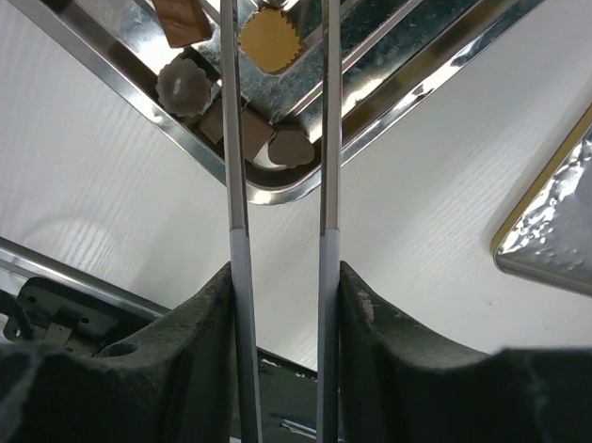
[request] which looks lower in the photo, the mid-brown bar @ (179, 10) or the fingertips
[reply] The fingertips
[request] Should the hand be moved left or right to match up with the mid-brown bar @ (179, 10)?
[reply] Left
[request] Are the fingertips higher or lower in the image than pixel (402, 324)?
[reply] Higher
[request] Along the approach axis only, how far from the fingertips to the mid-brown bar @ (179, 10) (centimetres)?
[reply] 12.0 cm
